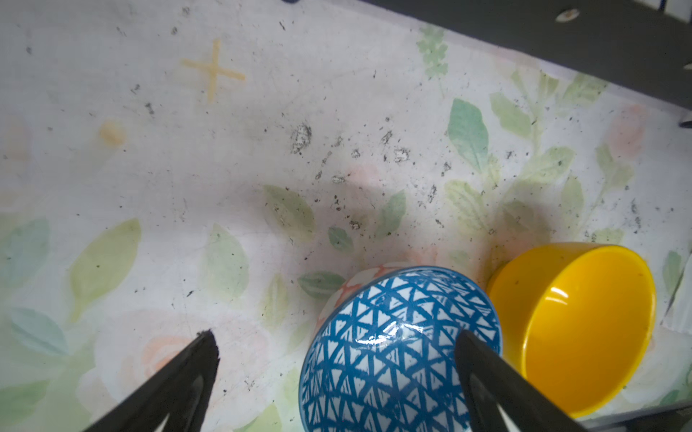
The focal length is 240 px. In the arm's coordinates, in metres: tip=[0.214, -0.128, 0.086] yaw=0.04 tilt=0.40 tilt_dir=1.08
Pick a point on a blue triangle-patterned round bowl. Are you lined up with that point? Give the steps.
Blue triangle-patterned round bowl: pixel (378, 374)
Where the gripper would land: (313, 272)
Offset right in the picture ≈ 0.042 m
Offset up in the picture ≈ -0.067 m
Picture right, in the arm's axes = (cos(yaw), sin(yaw)) = (cos(0.04), sin(0.04)) = (0.999, 0.040)
Picture up, in the arm's axes = (-sin(yaw), cos(yaw)) = (-0.040, 0.999)
Move = offset right × picture right + offset up × picture up = 0.042 × (0.999, 0.040) + (-0.067) × (-0.040, 0.999) = (0.045, -0.065) m
Goal = tip + move = (0.214, -0.128) + (0.045, -0.065) = (0.259, -0.193) m
Distance to move = √(0.045² + (-0.065)²) = 0.079 m
Lined up (within 0.02 m)? 0.079 ≥ 0.02, so no
